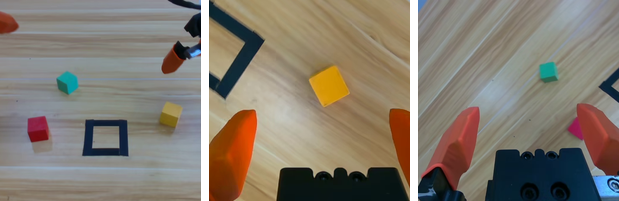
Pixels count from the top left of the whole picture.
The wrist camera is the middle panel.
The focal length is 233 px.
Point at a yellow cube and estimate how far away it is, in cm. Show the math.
Pixel: (329, 85)
Edges: (321, 71), (337, 100)
Size in the image = sqrt((337 - 321)**2 + (100 - 71)**2) = 33 px
Actual size ~ 4.1 cm
Depth = focal length * actual size / size in the image = 233 * 4.1 / 33 = 28.9 cm
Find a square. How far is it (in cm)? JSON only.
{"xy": [239, 67], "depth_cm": 32.3}
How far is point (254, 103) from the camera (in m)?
0.333
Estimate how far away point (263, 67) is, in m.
0.323
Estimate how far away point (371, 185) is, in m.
0.076
